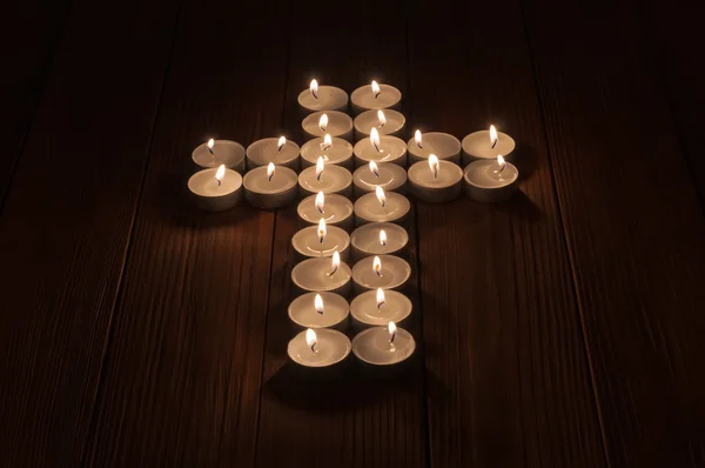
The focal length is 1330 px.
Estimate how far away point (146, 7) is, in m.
1.123
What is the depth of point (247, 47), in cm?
108.0
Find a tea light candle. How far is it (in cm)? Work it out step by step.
Pixel: (383, 346)
Edges: (353, 348), (415, 343)
Apparent size = √((415 − 353)² + (348 − 343)²) = 62 px
Physical size ≈ 3.8 cm
Distance from the camera = focal length × physical size ÷ apparent size = 1330 × 3.8 ÷ 62 = 81.5 cm
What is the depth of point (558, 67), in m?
1.032
